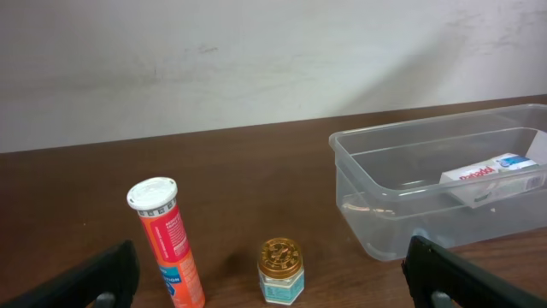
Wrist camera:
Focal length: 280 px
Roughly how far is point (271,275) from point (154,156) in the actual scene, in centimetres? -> Roughly 38.4 cm.
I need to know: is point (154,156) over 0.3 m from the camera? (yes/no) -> Yes.
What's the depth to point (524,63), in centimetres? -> Roughly 64.6 cm.
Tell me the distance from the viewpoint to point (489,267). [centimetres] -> Roughly 28.0 cm.
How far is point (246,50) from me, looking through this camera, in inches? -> Roughly 21.8 in.
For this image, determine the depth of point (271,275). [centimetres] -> Roughly 23.5 cm.
